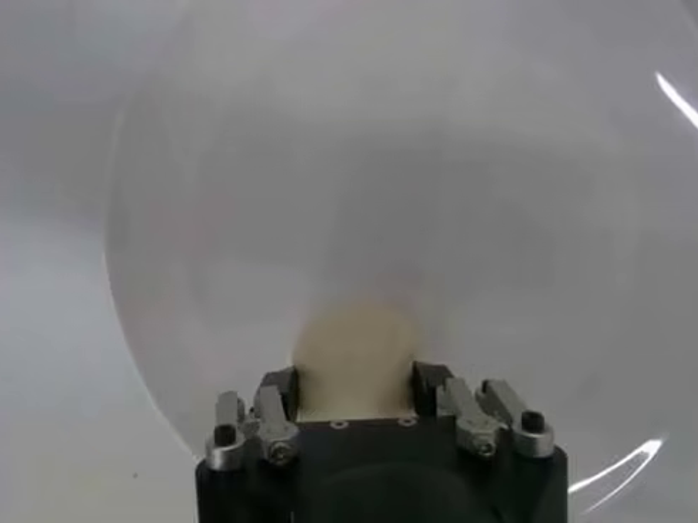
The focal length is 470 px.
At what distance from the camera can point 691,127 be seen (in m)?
0.249

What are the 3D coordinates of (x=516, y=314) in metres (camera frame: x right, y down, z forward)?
(0.089, 0.028, 0.253)

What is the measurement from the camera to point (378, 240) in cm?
24.8

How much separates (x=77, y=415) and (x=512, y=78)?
0.289 meters

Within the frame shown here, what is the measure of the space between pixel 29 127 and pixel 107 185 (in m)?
0.051

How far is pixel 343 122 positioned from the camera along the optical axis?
244 mm

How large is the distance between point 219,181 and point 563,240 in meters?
0.183

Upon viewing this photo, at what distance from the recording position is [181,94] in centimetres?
23.0

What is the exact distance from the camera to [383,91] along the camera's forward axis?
24.4cm

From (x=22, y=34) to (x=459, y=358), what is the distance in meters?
0.284

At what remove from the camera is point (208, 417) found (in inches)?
9.57

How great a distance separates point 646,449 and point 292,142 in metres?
0.249

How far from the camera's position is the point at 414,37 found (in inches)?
9.51

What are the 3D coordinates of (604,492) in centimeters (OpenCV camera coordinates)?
(13.7, 12.3, 25.3)

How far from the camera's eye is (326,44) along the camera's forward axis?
0.239 metres

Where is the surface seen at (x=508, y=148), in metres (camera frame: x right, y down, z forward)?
(0.083, -0.059, 0.249)

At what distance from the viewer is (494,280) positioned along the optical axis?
0.252 m

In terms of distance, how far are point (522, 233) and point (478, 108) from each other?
0.069 metres
